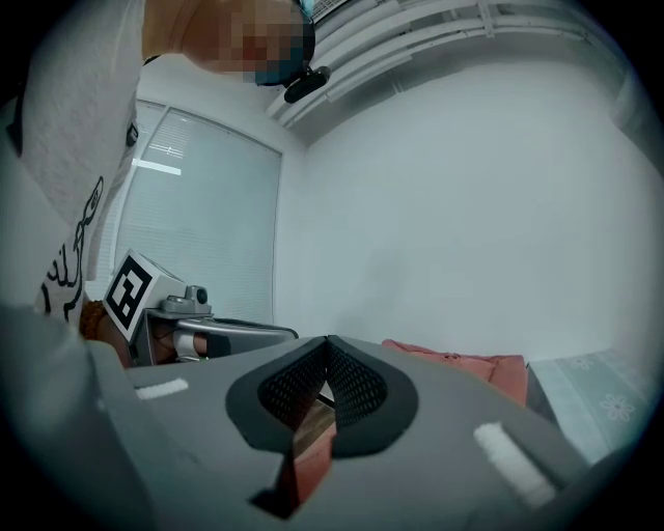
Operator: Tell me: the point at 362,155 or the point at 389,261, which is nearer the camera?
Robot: The point at 389,261, by the look of it.
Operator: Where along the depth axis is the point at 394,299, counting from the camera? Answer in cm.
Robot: Its depth is about 90.2 cm.
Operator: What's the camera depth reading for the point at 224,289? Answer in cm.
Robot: 96.8 cm.
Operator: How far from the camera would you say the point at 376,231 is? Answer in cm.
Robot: It's 101.6 cm away.
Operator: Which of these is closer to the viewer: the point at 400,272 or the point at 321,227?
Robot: The closer one is the point at 400,272.
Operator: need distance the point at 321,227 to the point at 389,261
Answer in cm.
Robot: They're about 66.7 cm apart.
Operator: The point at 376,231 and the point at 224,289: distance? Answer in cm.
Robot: Looks like 112.3 cm.
